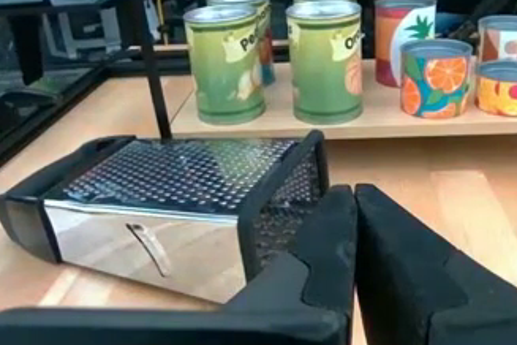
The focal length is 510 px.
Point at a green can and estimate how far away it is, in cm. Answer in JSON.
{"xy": [323, 22], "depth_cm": 42.2}
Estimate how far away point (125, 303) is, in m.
0.335
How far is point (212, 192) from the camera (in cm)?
32.0
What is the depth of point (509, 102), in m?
0.453
